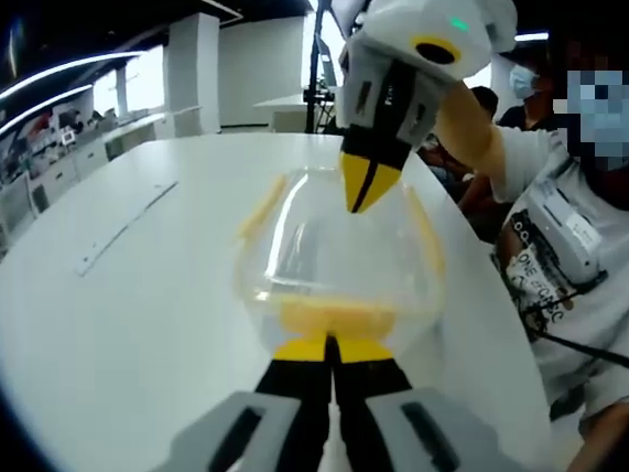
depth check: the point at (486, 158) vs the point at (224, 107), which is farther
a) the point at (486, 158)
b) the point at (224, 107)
b)
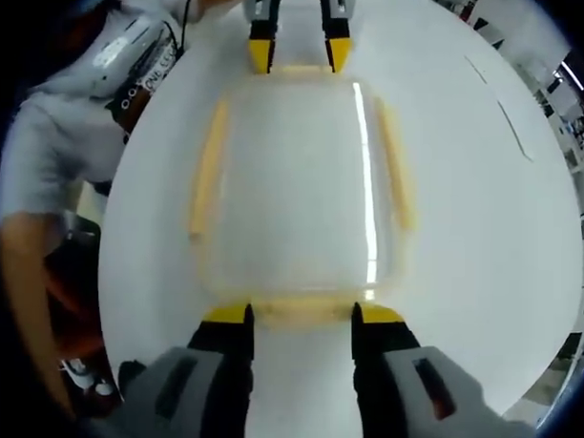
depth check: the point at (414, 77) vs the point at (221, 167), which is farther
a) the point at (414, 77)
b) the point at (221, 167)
a)
